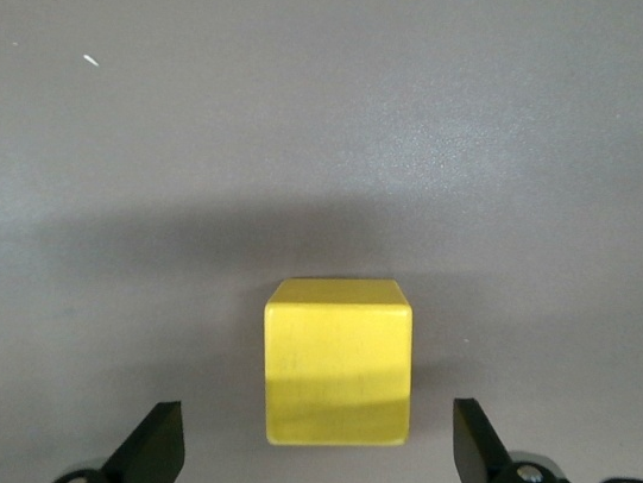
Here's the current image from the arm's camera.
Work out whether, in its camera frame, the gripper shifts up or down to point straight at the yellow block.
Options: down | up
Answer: up
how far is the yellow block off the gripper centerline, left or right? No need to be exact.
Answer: Right by 7 mm
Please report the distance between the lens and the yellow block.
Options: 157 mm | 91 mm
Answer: 157 mm
